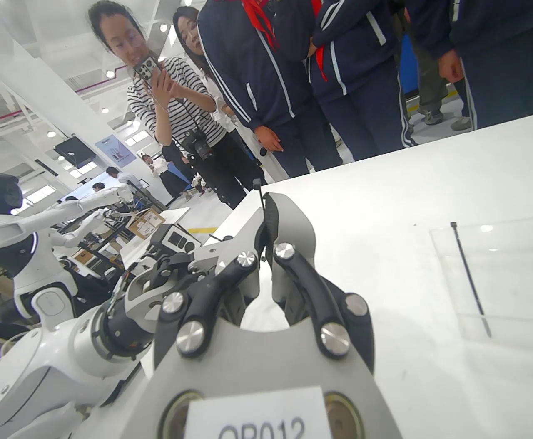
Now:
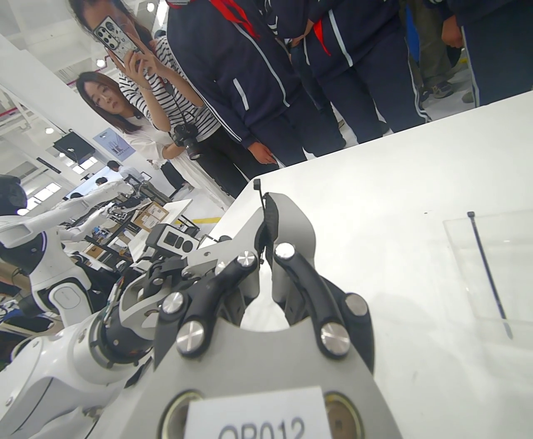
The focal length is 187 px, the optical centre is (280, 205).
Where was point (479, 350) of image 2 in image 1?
[463, 350]
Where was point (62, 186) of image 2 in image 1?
[56, 189]
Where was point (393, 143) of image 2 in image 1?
[388, 161]
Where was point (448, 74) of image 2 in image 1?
[441, 103]
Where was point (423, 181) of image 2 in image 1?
[413, 196]
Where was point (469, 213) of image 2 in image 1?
[452, 224]
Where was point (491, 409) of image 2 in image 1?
[474, 405]
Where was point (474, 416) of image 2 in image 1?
[458, 412]
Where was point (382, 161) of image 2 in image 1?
[376, 177]
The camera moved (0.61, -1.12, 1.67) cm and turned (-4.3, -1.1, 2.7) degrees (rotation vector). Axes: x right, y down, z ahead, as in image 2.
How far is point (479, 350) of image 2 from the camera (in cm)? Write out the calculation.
Match in image 1: (463, 350)
Lens distortion: small
With the camera's turn undone = (463, 350) rotated by (4.3, 1.1, -2.7) degrees = (467, 323)
Disparity in y = 323 - 350 = -27 px
Pixels from centre = 323 - 205 = 118 px
Depth = (focal length * move down - pixels from centre * move ahead) / disparity = (187 * (-1.12) - 118 * 1.67) / (-27) = (-209.44 - 197.06) / (-27) = -406.5 / (-27) = 15.1 cm
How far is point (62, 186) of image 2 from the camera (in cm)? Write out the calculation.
Match in image 1: (56, 189)
Lens distortion: small
With the camera's turn undone = (56, 189) rotated by (4.3, 1.1, -2.7) degrees = (62, 186)
Disparity in x = 62 - 62 = 0 px, too small to triangulate
Depth by eye ≈ 312.2 cm
